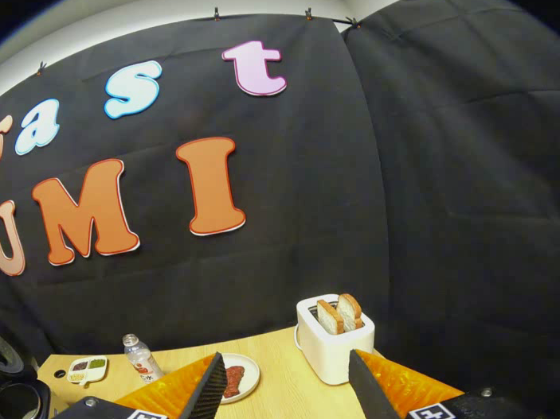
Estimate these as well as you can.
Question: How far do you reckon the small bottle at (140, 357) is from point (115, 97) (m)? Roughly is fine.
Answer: About 0.83m.

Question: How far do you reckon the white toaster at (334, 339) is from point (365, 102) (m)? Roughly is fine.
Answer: About 0.84m.

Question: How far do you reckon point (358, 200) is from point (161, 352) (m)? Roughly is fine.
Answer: About 0.85m.

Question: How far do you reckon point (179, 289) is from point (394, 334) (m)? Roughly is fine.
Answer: About 0.80m.

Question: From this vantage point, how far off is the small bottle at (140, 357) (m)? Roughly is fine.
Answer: About 0.42m.

